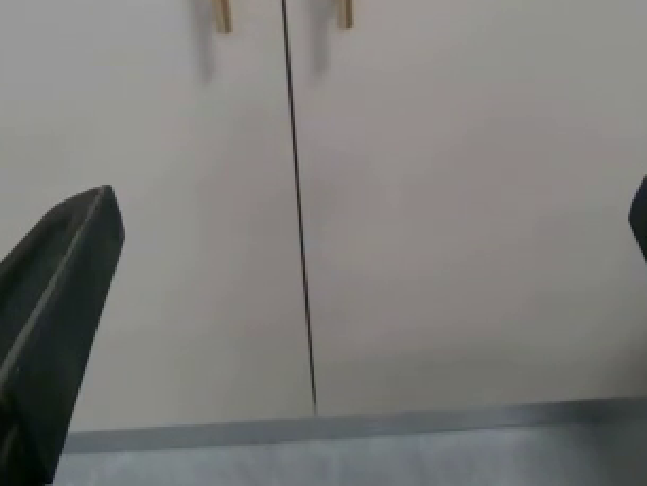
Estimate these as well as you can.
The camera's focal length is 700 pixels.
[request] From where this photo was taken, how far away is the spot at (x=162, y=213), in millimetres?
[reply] ~562 mm
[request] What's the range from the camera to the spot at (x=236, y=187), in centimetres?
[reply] ~55.3 cm
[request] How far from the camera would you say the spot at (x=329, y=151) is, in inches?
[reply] ~21.2 in
